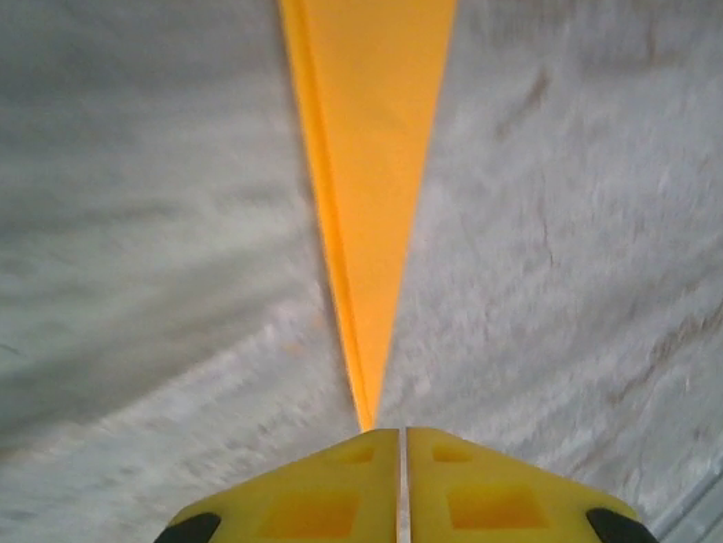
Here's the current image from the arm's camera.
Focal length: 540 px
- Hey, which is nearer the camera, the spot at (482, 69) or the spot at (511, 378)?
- The spot at (482, 69) is nearer.
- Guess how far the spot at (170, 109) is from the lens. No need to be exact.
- Looks like 10 cm.
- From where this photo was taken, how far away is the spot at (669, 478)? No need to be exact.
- I'd say 23 cm.
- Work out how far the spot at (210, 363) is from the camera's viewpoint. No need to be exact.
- Somewhere near 12 cm.
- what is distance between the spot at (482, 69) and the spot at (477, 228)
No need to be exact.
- Around 4 cm.
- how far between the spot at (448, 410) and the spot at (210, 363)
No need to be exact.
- Looks like 7 cm.
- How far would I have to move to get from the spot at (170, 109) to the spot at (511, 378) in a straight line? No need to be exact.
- approx 12 cm
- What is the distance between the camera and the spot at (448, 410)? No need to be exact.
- Roughly 15 cm from the viewpoint.
